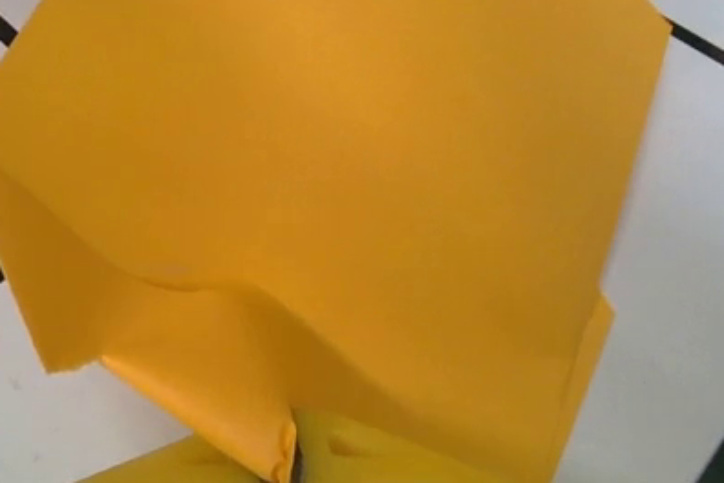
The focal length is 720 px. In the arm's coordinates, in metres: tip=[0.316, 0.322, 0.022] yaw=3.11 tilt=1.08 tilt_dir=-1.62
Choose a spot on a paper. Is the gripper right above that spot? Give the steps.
Paper: pixel (370, 253)
Where the gripper would land: (280, 475)
Gap right in the image ≈ 0.016 m
Gap up in the image ≈ 0.036 m
Image right, in the arm's axes = (cos(yaw), sin(yaw)) = (cos(3.11), sin(3.11)) = (-1.000, 0.032)
Image up, in the arm's axes = (-sin(yaw), cos(yaw)) = (-0.032, -1.000)
Move = gap right * image right + gap up * image up = 0.016 * (-1.000, 0.032) + 0.036 * (-0.032, -1.000) = (-0.017, -0.035) m
Goal = tip + move = (0.316, 0.322) + (-0.017, -0.035) = (0.299, 0.287) m
Distance to move = sqrt((-0.017)^2 + (-0.035)^2) = 0.039 m
Lined up (within 0.02 m)? 0.039 >= 0.02, so no
